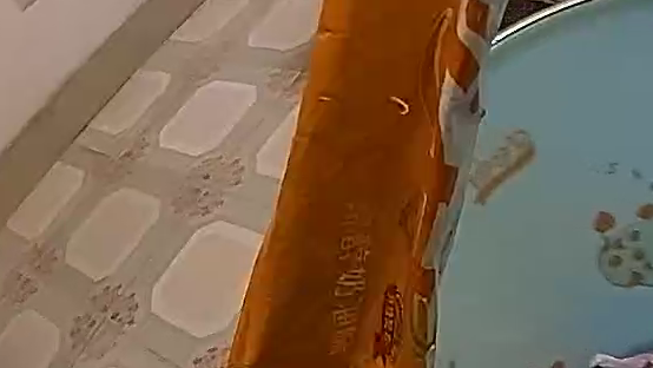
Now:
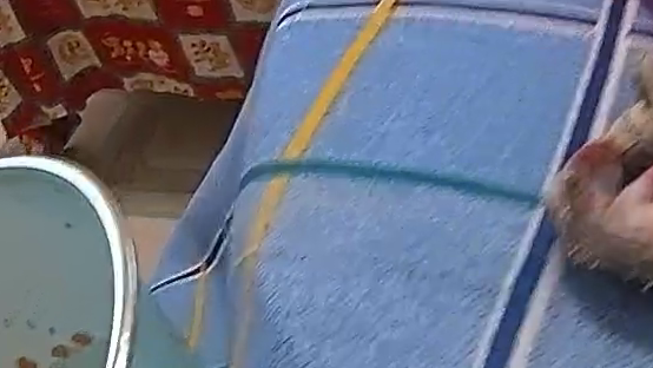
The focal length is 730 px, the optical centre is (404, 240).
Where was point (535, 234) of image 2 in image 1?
out of view
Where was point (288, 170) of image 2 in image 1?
out of view
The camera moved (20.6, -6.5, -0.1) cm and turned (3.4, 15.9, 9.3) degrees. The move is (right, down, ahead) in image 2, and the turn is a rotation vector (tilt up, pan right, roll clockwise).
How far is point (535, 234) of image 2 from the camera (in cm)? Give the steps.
Match in image 1: out of view, so can't triangulate
Depth by eye ~ 17.9 cm
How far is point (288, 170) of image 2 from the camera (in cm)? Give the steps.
Match in image 1: out of view, so can't triangulate
Depth by eye ~ 21.1 cm
